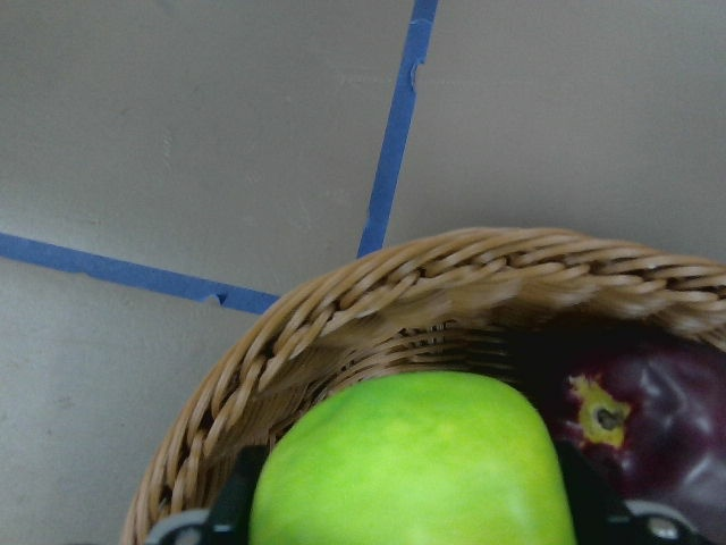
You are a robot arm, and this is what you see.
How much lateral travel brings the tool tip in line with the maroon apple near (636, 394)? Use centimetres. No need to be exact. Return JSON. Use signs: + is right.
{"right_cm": 7}

